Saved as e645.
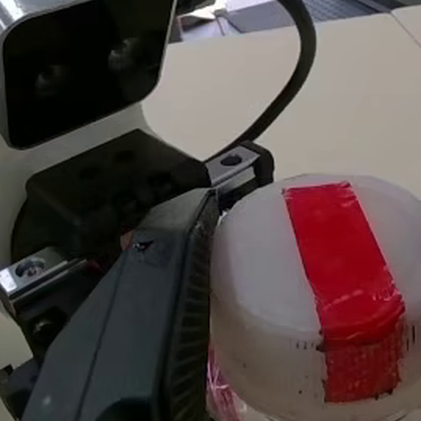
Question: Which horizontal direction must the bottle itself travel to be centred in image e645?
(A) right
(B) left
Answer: (B)

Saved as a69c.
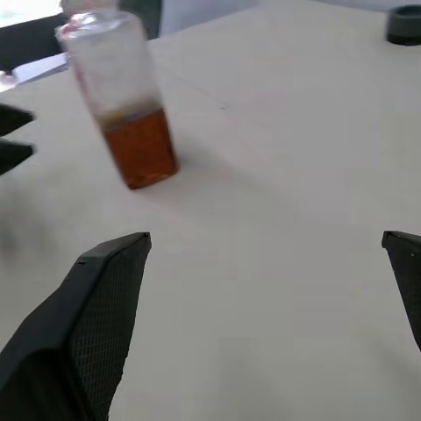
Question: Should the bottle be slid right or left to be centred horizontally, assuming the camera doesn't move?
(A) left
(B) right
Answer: (B)

